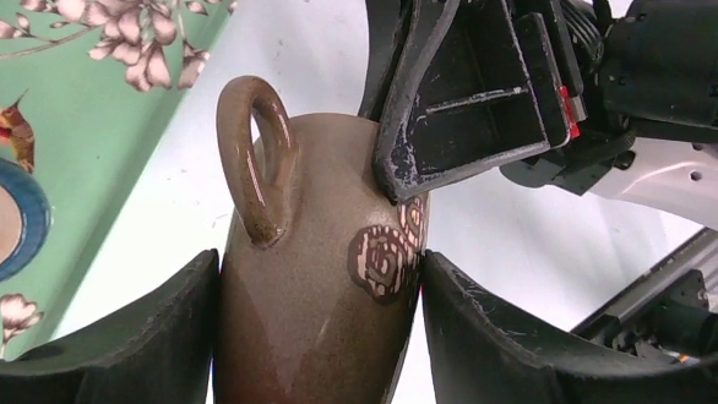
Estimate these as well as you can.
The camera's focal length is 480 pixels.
Straight-line range from the fingertips to the brown mug: 2.8 cm.
The straight-line distance between the gripper tips and the hummingbird is 30.0 cm.
Looking down the gripper's axis, the fingertips are behind the green floral tray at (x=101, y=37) by 24.0 cm.
